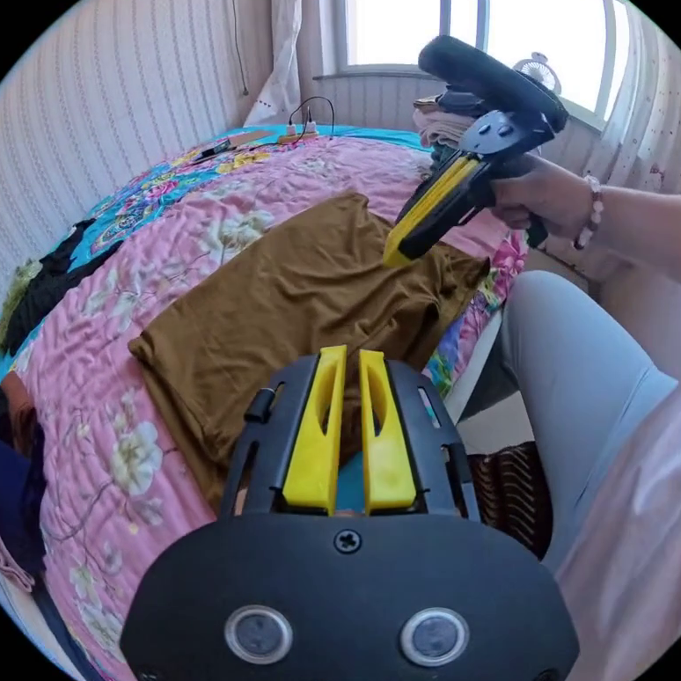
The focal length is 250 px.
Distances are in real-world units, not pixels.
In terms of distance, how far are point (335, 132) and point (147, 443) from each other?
1426 millimetres

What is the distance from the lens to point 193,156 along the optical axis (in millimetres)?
1113

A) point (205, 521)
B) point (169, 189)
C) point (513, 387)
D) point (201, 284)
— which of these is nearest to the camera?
point (205, 521)

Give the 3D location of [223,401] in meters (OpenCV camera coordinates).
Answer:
(-0.137, 0.070, 0.266)

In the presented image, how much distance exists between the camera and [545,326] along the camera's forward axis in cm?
30.7

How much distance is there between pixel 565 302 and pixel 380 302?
12.42 inches

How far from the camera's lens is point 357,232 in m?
0.400

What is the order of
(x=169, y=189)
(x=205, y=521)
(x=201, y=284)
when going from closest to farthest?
(x=205, y=521), (x=201, y=284), (x=169, y=189)

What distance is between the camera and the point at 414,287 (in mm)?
337

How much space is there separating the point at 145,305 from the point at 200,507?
382 millimetres

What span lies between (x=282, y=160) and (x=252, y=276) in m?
0.705

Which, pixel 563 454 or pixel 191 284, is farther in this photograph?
pixel 191 284

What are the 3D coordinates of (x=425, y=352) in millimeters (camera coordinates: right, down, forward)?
(104, 14, 293)

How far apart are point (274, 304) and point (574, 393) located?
0.426 meters

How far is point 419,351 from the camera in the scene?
0.968ft

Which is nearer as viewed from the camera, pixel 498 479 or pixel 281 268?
pixel 498 479

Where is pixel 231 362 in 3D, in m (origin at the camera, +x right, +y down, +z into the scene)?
(-0.136, 0.026, 0.293)

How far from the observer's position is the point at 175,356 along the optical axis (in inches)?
11.54

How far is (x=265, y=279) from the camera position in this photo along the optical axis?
1.183 ft

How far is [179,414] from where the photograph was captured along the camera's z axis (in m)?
0.258

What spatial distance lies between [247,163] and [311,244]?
79.1 centimetres

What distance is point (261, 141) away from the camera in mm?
1061

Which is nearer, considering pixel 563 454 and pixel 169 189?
pixel 563 454
